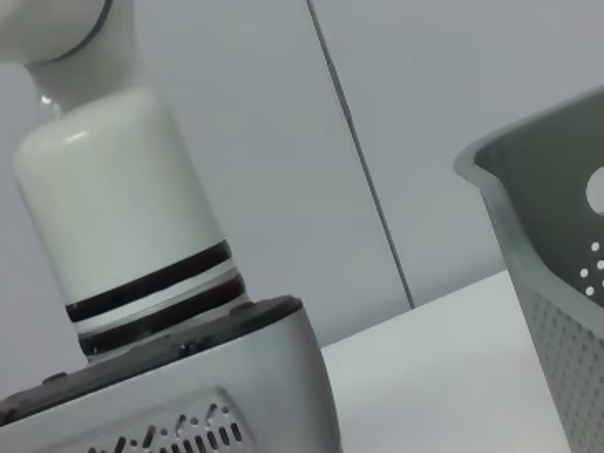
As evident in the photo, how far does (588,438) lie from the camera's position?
457 mm

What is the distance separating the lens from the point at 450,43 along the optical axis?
2.541ft

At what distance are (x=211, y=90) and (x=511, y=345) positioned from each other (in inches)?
11.18

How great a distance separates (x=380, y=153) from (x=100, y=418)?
51.9 centimetres

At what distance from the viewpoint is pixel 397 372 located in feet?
2.38

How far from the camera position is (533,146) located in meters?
0.51

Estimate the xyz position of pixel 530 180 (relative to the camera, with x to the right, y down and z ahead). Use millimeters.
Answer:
(114, -23, 508)

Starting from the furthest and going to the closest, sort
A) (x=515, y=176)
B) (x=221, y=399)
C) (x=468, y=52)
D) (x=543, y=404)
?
(x=468, y=52)
(x=543, y=404)
(x=515, y=176)
(x=221, y=399)

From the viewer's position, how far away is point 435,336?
0.76m

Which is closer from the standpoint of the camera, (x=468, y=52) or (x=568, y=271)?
(x=568, y=271)

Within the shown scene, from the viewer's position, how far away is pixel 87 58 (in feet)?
1.15

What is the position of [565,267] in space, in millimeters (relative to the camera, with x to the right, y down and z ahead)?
(135, 21, 526)

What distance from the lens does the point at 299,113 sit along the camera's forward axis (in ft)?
2.52

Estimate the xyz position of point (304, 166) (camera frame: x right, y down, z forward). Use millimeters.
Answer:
(2, -47, 780)

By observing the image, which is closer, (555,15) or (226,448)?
(226,448)

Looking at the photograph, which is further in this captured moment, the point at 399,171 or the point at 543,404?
the point at 399,171

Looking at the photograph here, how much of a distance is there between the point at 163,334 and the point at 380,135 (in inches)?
18.93

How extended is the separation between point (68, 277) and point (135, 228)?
29mm

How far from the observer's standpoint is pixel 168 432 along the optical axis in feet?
0.98

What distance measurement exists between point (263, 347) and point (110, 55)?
0.414ft

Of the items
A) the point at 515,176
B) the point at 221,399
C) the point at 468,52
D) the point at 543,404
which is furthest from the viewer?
the point at 468,52

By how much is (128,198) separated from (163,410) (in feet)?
0.24

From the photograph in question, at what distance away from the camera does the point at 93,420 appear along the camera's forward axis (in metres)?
0.30
